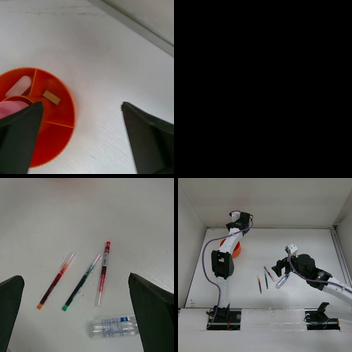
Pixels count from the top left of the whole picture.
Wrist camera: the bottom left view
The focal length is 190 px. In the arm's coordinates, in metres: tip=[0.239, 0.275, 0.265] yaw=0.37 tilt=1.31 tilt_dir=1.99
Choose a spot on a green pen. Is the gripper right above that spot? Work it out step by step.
Green pen: at (81, 283)
Spot straight below the gripper: (102, 314)
Gap right in the image ≈ -0.041 m
Gap up in the image ≈ 0.063 m
Image right, in the arm's axes = (cos(yaw), sin(yaw)) = (cos(0.37), sin(0.37)) = (0.932, 0.362)
Image up, in the arm's axes = (-sin(yaw), cos(yaw)) = (-0.362, 0.932)
Move = gap right × image right + gap up × image up = -0.041 × (0.932, 0.362) + 0.063 × (-0.362, 0.932) = (-0.061, 0.044) m
Goal = tip + move = (0.239, 0.275) + (-0.061, 0.044) = (0.178, 0.319) m
Length of the move = √((-0.061)² + 0.044²) = 0.075 m
Lined up (within 0.02 m)? 0.075 ≥ 0.02, so no
